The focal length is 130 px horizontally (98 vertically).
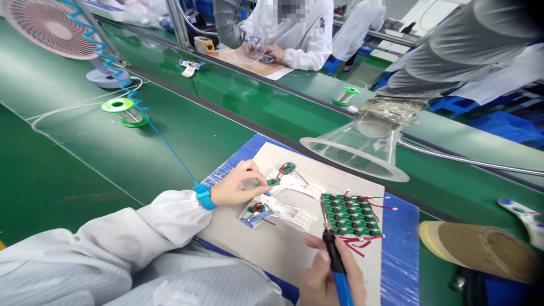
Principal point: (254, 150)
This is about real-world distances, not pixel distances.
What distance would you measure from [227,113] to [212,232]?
419 millimetres

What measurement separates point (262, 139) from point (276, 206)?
234mm

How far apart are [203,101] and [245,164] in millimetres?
392

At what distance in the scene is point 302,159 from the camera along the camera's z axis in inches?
14.81

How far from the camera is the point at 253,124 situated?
0.44m

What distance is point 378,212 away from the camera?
31.9 cm

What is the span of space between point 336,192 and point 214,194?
29.5 cm

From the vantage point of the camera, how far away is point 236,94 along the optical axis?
78.9 cm

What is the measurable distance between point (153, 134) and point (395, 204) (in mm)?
705

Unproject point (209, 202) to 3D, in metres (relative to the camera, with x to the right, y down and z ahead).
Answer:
(-0.078, 0.119, 0.230)

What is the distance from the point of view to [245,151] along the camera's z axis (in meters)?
0.37

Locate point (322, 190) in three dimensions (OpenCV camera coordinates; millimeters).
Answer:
(166, 126, 321)

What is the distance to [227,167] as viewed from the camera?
1.106 feet

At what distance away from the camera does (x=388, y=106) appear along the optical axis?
0.21 m

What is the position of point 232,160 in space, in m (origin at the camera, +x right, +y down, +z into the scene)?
(-0.057, 0.033, 0.352)

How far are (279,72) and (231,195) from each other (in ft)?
2.65

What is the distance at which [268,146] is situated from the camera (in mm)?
381

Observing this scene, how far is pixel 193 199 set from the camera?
0.774 feet
